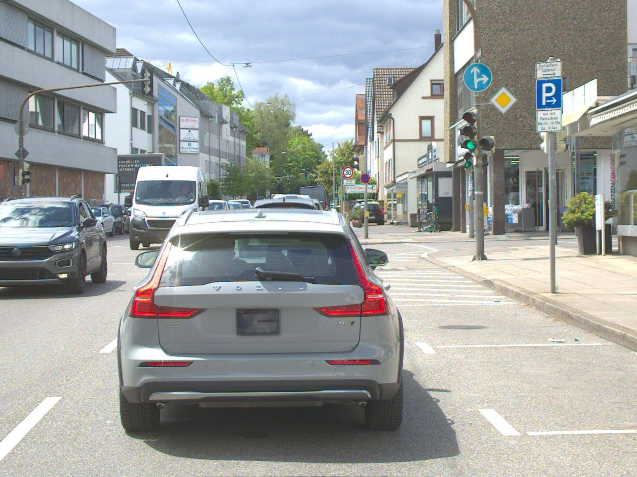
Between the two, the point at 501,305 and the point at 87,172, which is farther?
the point at 87,172

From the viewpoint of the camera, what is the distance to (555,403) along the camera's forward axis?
10.4 metres

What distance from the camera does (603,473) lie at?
25.8 feet

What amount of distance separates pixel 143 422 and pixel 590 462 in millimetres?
2767

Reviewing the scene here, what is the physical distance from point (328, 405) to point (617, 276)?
1527 centimetres

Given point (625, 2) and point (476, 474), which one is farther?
point (625, 2)

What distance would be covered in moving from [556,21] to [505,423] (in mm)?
37669

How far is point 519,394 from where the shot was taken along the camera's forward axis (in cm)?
1082

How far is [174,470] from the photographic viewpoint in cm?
802

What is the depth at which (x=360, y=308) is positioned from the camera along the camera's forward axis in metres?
8.06

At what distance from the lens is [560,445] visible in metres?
8.70

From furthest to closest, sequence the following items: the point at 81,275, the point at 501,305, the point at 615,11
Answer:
the point at 615,11
the point at 81,275
the point at 501,305

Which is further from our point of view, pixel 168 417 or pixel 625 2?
pixel 625 2

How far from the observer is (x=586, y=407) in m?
10.2

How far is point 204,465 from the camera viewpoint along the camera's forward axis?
8163mm

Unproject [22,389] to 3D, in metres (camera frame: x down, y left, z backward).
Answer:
(1.22, 2.41, -11.08)

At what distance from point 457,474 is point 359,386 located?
75 cm

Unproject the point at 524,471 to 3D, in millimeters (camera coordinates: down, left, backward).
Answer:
(1334, -1190, -7884)

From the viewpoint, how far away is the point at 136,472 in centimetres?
793

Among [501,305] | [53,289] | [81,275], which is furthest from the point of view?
[53,289]

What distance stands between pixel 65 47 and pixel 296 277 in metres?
63.3

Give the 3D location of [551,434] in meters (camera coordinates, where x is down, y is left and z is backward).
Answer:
(1.31, -1.56, -9.17)

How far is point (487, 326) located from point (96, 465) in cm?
886
